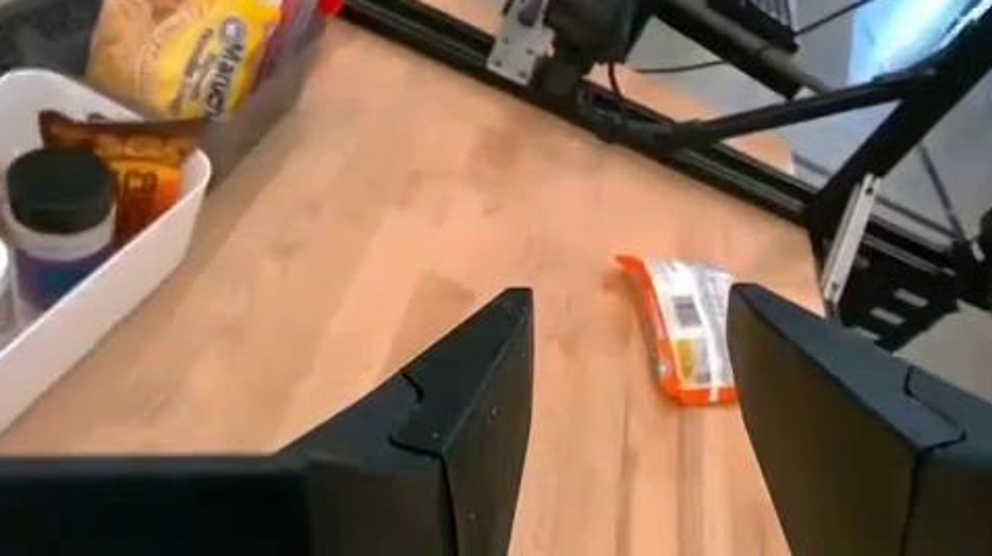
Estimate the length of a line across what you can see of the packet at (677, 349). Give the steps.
Real span ≈ 12.6 cm
Edges: (674, 262), (679, 401)
Apparent span = sqrt((679 - 674)^2 + (401 - 262)^2) = 139 px
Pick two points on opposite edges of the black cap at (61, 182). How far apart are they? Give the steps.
Real span ≈ 4.4 cm
Edges: (61, 150), (61, 233)
Apparent span = 233 - 150 = 83 px
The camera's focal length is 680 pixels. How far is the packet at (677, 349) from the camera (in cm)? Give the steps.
Depth = focal length * real span / apparent span = 680 * 12.6 / 139 = 61.6 cm
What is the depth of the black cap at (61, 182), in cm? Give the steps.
Depth = focal length * real span / apparent span = 680 * 4.4 / 83 = 36.0 cm
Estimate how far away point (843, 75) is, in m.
1.042
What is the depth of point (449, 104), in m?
0.704
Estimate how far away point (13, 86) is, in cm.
40.8
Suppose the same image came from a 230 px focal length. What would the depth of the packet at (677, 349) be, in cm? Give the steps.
Depth = focal length * real span / apparent span = 230 * 12.6 / 139 = 20.8 cm
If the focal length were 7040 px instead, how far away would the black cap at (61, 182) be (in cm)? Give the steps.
Depth = focal length * real span / apparent span = 7040 * 4.4 / 83 = 373.2 cm
